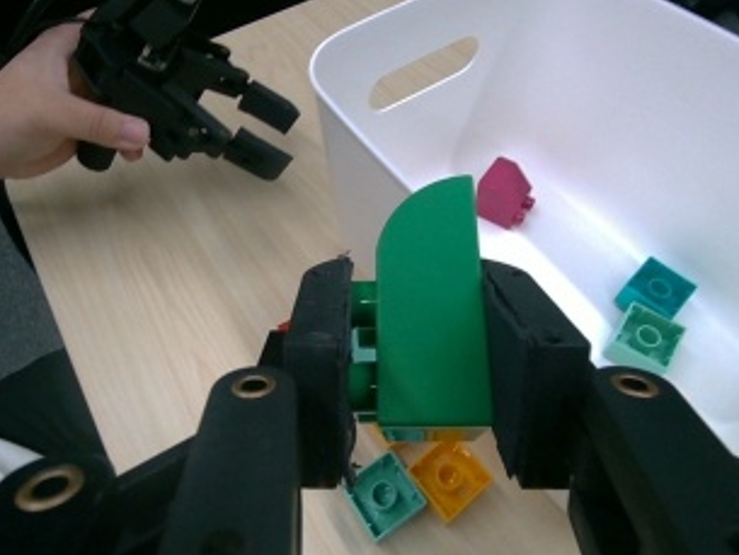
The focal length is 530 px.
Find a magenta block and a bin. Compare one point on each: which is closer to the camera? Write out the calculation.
Magenta block: pixel (505, 192), depth ≈ 35.2 cm
Bin: pixel (703, 122), depth ≈ 27.9 cm
Comparison: 27.9 < 35.2
Closer to the camera: bin
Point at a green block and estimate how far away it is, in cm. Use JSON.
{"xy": [430, 306], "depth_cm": 9.5}
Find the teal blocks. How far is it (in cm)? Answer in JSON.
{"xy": [655, 301], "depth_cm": 31.3}
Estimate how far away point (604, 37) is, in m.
0.302
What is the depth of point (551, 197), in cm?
38.2
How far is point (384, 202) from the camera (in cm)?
23.6
